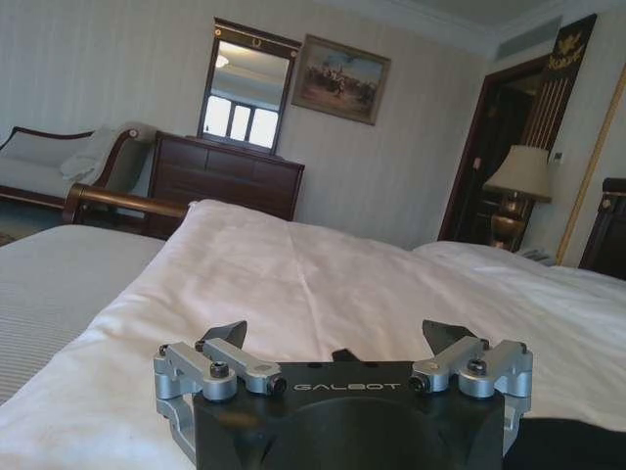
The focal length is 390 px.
Guess how far point x=51, y=258 is from the lens. (in centimetres) Answer in JSON.
=> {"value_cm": 108}
Guess how far point x=111, y=35 is from the lens. (in centimetres) Answer in JSON.
=> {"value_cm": 313}
Guess how far point x=589, y=196 is from the lens. (in centimetres) Answer in JSON.
=> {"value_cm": 230}
